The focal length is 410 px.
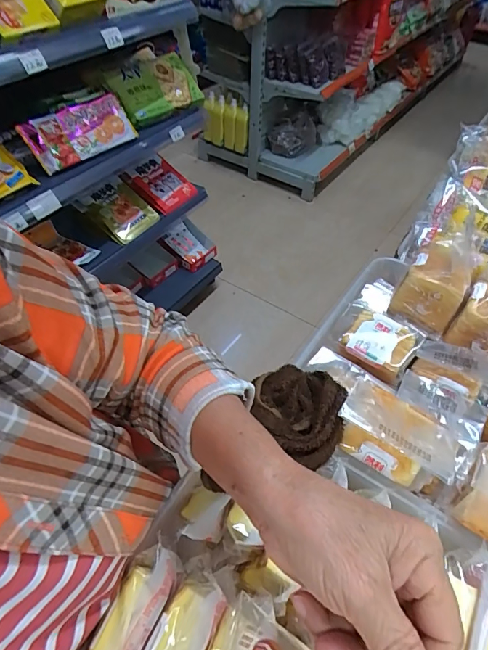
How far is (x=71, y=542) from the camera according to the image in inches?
8.77

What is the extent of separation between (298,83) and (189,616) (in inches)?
53.40

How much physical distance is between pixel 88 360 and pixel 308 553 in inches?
6.32

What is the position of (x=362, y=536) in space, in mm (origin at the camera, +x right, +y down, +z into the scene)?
(54, 97, 186)

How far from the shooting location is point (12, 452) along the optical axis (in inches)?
7.52

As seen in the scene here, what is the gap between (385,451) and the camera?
1.130ft

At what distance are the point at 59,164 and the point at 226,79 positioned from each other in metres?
0.73

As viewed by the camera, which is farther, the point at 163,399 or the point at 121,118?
the point at 121,118

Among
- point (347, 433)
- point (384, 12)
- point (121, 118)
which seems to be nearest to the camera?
point (347, 433)

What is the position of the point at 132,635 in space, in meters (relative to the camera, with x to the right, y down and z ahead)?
(-0.075, 0.210, 0.276)

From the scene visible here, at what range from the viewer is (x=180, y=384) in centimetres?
28.3

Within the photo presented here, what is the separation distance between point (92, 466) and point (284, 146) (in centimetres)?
157.8

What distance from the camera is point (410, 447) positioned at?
0.992 ft

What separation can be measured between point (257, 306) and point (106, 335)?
1242mm

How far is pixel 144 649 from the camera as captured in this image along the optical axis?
27.8cm

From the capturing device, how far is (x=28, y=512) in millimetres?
201

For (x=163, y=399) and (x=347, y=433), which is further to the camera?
(x=347, y=433)

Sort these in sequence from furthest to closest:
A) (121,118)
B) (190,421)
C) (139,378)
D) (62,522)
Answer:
(121,118) → (139,378) → (190,421) → (62,522)

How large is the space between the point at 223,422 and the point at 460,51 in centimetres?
214.0

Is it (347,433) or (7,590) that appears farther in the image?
(347,433)

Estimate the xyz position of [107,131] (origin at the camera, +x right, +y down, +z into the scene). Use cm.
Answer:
(-25.4, -36.2, 76.2)

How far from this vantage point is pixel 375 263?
1.715ft

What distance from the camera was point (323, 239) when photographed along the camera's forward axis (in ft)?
5.74
